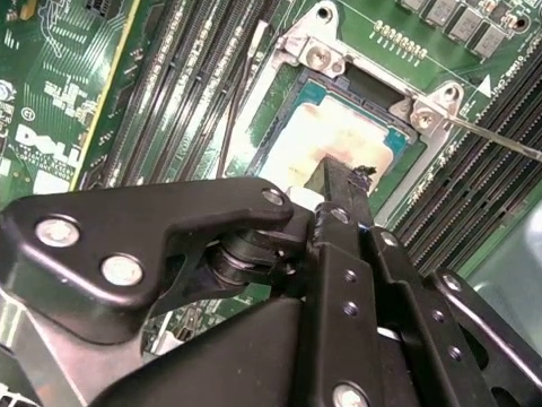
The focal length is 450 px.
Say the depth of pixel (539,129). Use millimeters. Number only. 166
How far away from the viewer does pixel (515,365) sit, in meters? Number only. 0.096
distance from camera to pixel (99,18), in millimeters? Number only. 162
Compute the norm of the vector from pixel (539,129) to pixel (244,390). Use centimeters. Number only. 15.8
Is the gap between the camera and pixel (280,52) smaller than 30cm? Yes
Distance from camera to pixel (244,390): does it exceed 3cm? Yes
